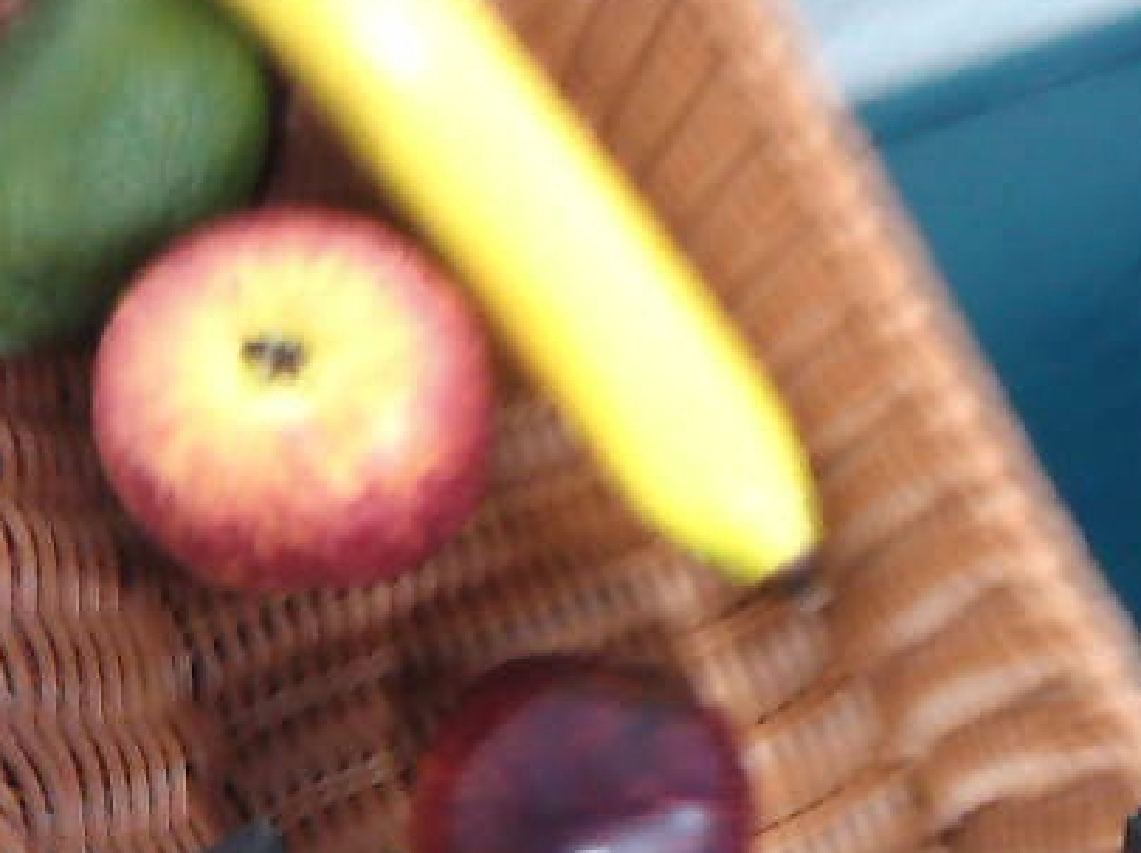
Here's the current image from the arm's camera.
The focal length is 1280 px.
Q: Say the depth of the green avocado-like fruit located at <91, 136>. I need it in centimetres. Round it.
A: 24 cm, roughly.
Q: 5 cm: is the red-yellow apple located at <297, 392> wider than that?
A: yes
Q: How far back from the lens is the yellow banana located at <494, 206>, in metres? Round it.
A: I'd say 0.26 m.
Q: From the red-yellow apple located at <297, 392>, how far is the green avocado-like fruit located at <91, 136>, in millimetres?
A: Just about 72 mm.
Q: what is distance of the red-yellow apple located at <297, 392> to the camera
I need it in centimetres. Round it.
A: Approximately 22 cm.
